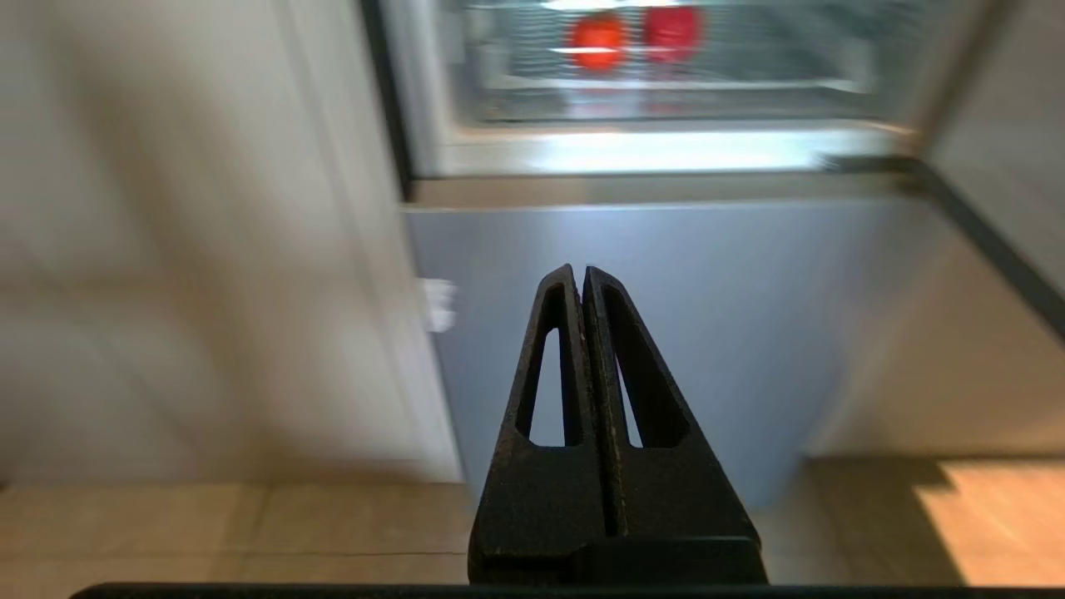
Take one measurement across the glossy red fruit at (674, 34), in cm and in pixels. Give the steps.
Physical size ≈ 6.7 cm
Opposite edges: (644, 34), (701, 34)
Size in pixels = 701 − 644 = 57 px
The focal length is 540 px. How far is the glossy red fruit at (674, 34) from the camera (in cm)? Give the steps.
Distance from the camera = focal length × physical size ÷ size in pixels = 540 × 6.7 ÷ 57 = 63.5 cm
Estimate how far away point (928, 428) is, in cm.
110.3
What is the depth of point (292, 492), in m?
1.214
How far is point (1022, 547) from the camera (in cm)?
108.8
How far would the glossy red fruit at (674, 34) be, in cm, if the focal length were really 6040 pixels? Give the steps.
Distance from the camera = focal length × physical size ÷ size in pixels = 6040 × 6.7 ÷ 57 = 710.0 cm
